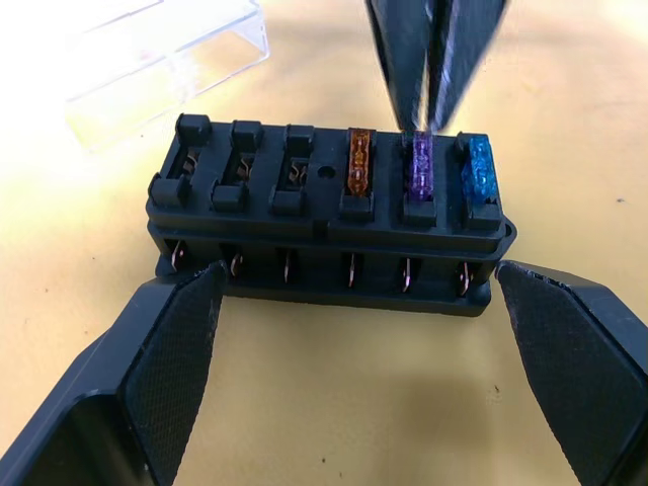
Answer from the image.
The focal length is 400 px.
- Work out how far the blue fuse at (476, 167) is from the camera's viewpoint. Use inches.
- 4.1 inches.
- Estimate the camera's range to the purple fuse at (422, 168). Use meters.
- 0.105 meters.
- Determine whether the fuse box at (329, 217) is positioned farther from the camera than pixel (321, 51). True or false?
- False.
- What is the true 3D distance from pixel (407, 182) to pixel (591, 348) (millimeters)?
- 60 millimeters.
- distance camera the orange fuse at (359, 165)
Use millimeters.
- 112 millimeters.
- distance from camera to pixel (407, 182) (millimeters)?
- 110 millimeters.
